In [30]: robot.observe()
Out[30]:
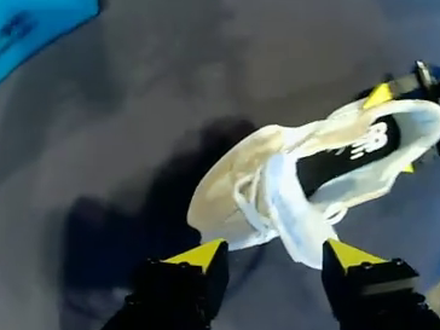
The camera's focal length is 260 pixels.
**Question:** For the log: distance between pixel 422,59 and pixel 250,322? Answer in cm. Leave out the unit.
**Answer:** 49.4

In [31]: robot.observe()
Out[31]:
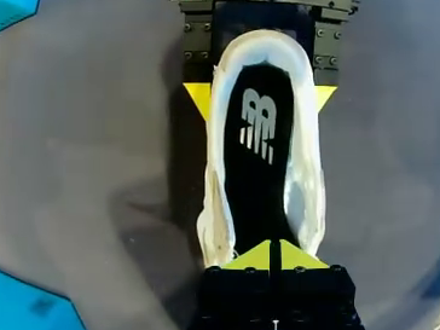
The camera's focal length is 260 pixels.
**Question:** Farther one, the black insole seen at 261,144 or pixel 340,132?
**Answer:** pixel 340,132

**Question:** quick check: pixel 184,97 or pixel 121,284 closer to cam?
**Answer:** pixel 184,97

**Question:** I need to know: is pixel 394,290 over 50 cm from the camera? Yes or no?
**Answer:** No

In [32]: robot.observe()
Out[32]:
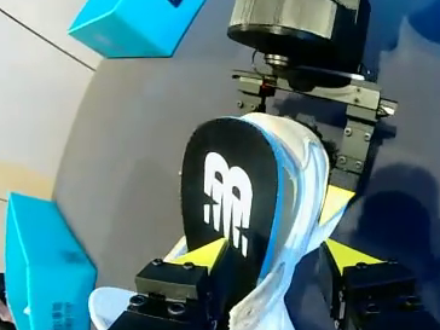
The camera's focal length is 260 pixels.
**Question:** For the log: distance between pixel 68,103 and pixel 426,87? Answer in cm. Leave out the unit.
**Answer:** 192.6

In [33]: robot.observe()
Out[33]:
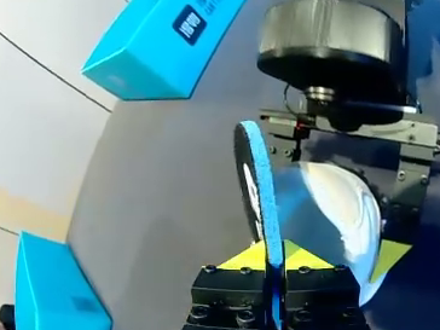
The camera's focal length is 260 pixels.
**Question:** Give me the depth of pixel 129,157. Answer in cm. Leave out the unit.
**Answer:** 47.6

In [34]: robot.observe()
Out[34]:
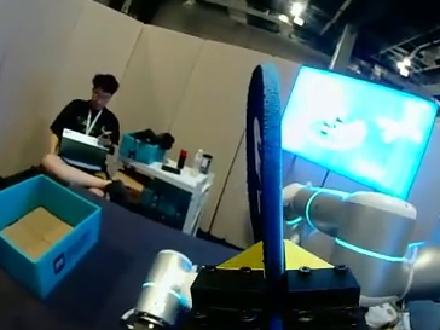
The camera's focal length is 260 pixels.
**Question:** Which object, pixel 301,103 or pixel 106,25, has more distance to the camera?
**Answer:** pixel 106,25

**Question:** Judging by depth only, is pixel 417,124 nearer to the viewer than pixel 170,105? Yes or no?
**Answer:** Yes

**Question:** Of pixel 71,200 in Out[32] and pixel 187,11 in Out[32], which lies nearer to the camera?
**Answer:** pixel 187,11 in Out[32]

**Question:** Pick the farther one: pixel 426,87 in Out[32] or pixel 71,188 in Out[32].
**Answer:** pixel 71,188 in Out[32]

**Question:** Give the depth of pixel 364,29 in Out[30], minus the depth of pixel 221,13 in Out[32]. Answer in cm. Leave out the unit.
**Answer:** -8.7

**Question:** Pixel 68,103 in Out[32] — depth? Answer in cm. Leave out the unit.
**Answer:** 155.8

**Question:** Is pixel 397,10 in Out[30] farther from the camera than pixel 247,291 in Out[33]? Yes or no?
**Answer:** Yes

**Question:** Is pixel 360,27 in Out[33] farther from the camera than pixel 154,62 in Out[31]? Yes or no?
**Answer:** No

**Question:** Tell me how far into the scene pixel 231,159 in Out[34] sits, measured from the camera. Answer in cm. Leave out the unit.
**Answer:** 234.7

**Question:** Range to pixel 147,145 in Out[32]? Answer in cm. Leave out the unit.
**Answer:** 39.2

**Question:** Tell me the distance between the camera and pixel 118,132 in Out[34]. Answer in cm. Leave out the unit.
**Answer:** 209.0

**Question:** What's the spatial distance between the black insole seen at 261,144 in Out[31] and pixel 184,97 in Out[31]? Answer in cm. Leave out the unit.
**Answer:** 9.2

